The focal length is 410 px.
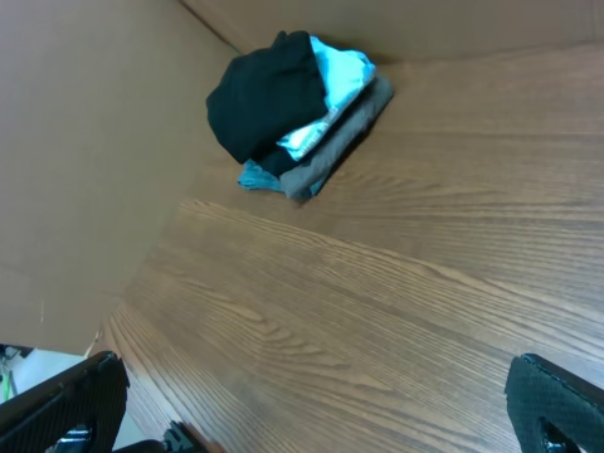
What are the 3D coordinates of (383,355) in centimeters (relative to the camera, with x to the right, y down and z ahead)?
(10.2, 16.1, 50.7)

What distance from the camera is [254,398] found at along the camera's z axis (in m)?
0.593

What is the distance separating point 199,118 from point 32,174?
0.382 m

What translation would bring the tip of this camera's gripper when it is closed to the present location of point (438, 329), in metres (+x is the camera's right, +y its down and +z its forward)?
(0.160, 0.088, 0.386)

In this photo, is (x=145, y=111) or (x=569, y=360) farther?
(x=145, y=111)

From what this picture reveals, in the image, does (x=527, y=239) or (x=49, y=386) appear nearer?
(x=49, y=386)

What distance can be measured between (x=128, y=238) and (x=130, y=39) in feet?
1.431

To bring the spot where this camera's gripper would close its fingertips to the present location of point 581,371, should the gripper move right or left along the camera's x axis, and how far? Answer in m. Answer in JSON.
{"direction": "right", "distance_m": 0.264}

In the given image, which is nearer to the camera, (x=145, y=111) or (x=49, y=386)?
(x=49, y=386)

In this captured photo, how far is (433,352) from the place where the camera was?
47.0 centimetres

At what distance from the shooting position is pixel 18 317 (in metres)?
0.840

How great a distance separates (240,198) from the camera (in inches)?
34.38

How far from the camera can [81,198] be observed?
2.868 ft

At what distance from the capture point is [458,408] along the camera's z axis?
0.425m

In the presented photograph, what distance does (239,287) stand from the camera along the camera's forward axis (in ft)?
2.401

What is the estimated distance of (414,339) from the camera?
1.615ft

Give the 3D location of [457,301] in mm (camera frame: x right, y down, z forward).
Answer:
(187, 90, 483)

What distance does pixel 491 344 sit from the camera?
437mm

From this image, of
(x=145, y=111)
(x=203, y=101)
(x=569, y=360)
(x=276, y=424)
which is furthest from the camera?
(x=203, y=101)

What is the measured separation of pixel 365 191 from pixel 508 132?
0.742 ft

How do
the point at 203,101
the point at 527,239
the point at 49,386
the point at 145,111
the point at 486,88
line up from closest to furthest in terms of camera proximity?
the point at 49,386 < the point at 527,239 < the point at 486,88 < the point at 145,111 < the point at 203,101

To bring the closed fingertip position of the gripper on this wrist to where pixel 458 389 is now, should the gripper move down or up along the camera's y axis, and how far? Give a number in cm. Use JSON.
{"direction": "down", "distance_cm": 14.2}

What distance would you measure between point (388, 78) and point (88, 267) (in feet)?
2.455

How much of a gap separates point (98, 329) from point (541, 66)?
101.3 centimetres

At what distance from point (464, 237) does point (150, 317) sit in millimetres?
643

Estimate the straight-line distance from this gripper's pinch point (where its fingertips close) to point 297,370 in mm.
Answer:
505

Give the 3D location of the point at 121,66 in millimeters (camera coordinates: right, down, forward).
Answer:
(-384, -342, 877)
